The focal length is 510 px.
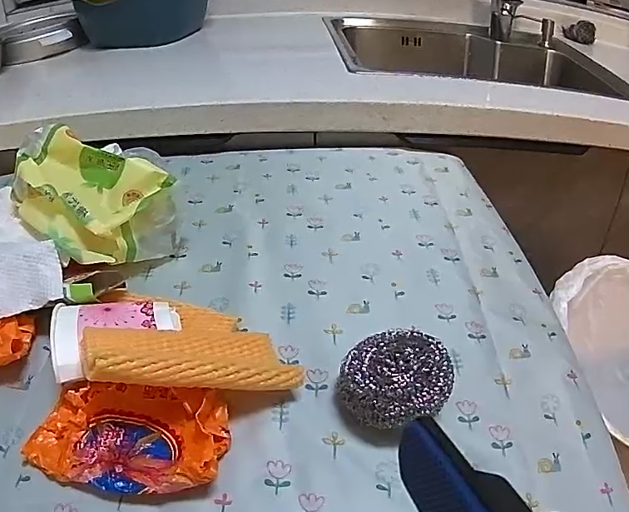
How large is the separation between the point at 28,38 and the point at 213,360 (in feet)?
2.77

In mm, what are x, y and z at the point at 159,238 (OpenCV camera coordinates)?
(-137, -16, 439)

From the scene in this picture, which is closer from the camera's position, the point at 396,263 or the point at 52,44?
the point at 396,263

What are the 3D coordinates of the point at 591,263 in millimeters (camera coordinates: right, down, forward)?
(304, 5, 499)

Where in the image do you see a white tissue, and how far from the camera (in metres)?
[7, 280], 0.354 metres

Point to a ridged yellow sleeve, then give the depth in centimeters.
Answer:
(189, 359), 28.2 centimeters

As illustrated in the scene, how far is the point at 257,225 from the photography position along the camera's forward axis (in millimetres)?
507

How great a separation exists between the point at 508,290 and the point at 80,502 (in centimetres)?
37.9

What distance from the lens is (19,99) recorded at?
0.66 metres

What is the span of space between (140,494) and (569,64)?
3.661 feet

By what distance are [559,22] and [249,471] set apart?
124.0 centimetres

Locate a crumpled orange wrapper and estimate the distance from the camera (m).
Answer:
(131, 440), 0.293 m

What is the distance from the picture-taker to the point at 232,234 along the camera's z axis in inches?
19.45

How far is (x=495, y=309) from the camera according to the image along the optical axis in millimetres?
417

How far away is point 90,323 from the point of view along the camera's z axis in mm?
321

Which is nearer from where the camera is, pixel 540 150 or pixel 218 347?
pixel 218 347

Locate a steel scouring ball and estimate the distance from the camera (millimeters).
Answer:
(393, 377), 306 millimeters

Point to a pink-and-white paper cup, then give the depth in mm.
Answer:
[67,345], 301 mm

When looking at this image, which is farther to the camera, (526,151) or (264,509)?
(526,151)

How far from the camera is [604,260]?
50.4cm

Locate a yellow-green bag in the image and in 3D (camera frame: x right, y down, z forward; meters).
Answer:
(85, 196), at (-0.201, -0.054, 0.421)

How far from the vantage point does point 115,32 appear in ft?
2.70

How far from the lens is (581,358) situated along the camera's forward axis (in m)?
0.57
